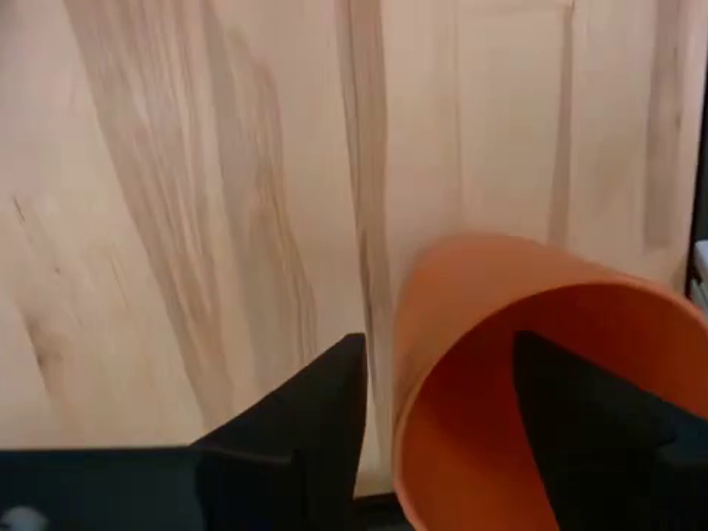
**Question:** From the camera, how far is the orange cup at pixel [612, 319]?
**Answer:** I'd estimate 5.0 inches.

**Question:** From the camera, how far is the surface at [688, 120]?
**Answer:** I'd estimate 6.6 inches.

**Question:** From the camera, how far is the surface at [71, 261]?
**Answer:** I'd estimate 7.4 inches.

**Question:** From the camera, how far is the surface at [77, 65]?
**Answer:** I'd estimate 6.5 inches.

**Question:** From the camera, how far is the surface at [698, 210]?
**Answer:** I'd estimate 7.0 inches.

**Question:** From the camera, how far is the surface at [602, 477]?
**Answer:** I'd estimate 2.6 inches.

